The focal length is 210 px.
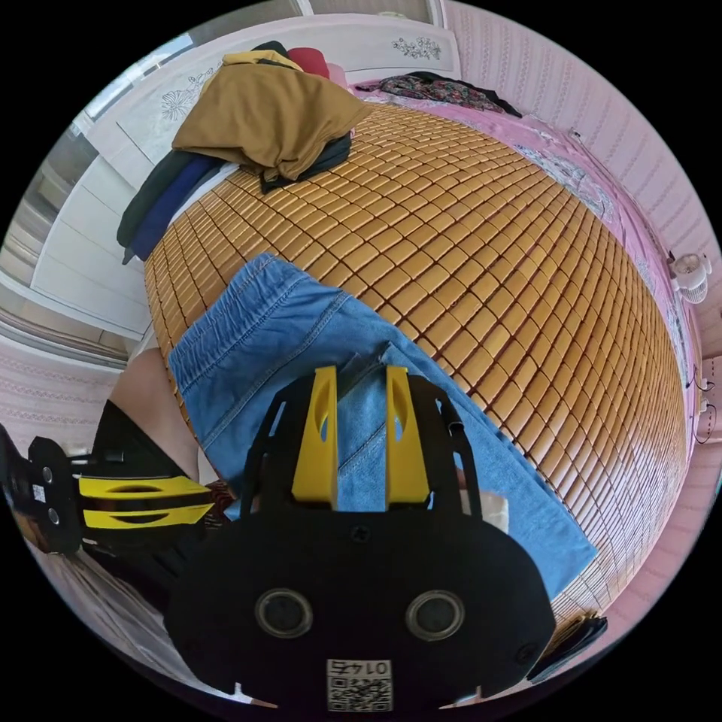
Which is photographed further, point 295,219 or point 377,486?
point 295,219

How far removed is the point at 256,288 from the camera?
18.5 cm

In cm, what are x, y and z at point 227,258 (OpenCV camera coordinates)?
(-21.4, -17.3, 26.3)

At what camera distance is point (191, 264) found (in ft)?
0.902

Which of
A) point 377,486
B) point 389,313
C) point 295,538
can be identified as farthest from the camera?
point 389,313

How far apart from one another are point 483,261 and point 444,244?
0.057m

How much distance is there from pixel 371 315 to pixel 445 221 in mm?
196

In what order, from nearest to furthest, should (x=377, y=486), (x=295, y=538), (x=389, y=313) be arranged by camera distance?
(x=295, y=538) → (x=377, y=486) → (x=389, y=313)

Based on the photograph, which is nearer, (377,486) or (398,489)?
(398,489)

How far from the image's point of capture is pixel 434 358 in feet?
0.698

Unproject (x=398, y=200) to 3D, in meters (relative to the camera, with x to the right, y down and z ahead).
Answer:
(0.052, -0.251, 0.253)

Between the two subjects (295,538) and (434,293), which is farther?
(434,293)

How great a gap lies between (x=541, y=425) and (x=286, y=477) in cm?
27.3

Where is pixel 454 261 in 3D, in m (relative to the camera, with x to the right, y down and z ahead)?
(0.115, -0.135, 0.232)

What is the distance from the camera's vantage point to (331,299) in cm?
19.6

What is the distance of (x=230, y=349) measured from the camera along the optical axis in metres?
0.192

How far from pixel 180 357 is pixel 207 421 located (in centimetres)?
8.0

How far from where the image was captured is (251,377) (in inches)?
7.53

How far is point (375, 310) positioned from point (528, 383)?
0.200 meters

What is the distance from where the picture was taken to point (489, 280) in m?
0.225

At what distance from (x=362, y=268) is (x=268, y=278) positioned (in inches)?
4.33

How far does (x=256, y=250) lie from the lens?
258mm

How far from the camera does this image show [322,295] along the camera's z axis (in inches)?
7.65
